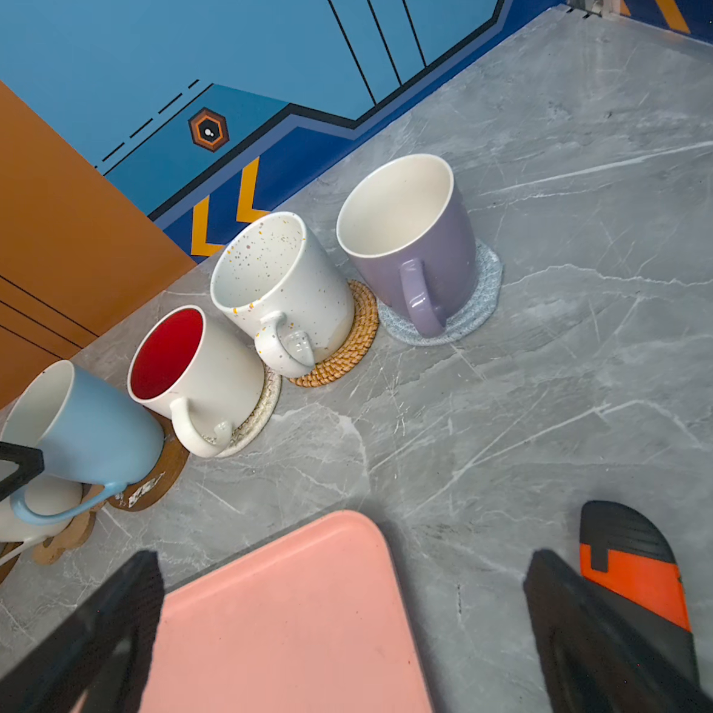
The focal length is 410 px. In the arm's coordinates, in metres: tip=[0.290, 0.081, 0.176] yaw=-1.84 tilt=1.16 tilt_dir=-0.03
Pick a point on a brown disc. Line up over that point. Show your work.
Brown disc: pixel (153, 482)
Spot straight below the gripper: (502, 615)
Offset right in the image ≈ -0.287 m
Offset up in the image ≈ 0.108 m
Image right, in the arm's axes = (cos(yaw), sin(yaw)) = (cos(-1.84), sin(-1.84)) = (-0.266, -0.964)
Image up, in the arm's axes = (-sin(yaw), cos(yaw)) = (0.964, -0.266)
Move = offset right × image right + offset up × image up = -0.287 × (-0.266, -0.964) + 0.108 × (0.964, -0.266) = (0.180, 0.248) m
New position = tip + move = (0.290, 0.081) + (0.180, 0.248) = (0.470, 0.329) m
Distance to move = √(0.180² + 0.248²) = 0.306 m
Lined up to begin with (within 0.02 m)? 0.306 ≥ 0.02, so no
